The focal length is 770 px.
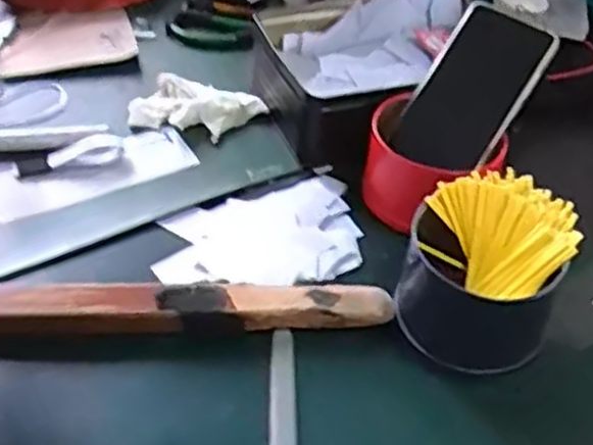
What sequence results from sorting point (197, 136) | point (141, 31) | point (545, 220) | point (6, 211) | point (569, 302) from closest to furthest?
point (545, 220) → point (569, 302) → point (6, 211) → point (197, 136) → point (141, 31)

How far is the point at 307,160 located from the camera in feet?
2.054

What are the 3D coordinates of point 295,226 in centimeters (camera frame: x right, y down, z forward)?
(0.0, 0.2, 57.4)

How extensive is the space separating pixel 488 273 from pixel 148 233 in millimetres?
246

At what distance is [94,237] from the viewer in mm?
563

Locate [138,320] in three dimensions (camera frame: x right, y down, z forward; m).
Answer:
(-0.097, 0.061, 0.493)

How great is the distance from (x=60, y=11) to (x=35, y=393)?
45.6 centimetres

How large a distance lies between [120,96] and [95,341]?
0.839 feet

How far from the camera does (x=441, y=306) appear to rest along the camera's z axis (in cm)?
49.1

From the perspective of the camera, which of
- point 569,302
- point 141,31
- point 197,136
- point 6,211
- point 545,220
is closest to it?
point 545,220

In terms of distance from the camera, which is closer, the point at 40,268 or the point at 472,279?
the point at 472,279

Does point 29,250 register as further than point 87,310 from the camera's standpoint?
Yes

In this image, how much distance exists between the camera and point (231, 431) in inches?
17.39

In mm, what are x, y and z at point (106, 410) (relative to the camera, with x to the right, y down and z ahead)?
(-109, 108, 463)

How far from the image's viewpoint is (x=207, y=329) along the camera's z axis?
0.498 metres

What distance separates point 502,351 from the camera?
484 mm

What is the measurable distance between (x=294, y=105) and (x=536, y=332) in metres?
0.261

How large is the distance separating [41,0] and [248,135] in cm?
30.0

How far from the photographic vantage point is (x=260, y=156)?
0.630 m

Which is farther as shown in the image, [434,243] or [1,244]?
[1,244]

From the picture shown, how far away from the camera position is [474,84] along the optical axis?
596 mm

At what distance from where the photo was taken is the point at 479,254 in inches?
19.36

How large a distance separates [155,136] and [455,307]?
0.298 metres
